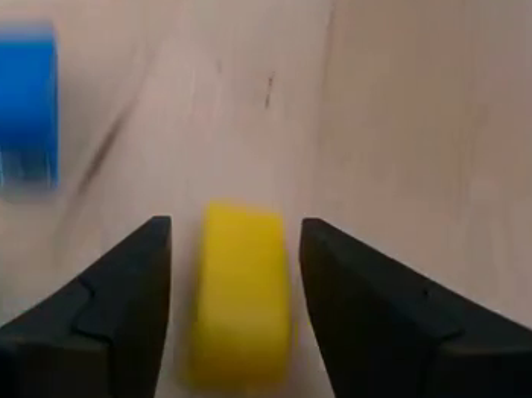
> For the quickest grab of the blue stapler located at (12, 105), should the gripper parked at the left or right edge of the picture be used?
left
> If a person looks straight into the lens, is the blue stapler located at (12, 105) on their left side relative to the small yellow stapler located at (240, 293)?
no
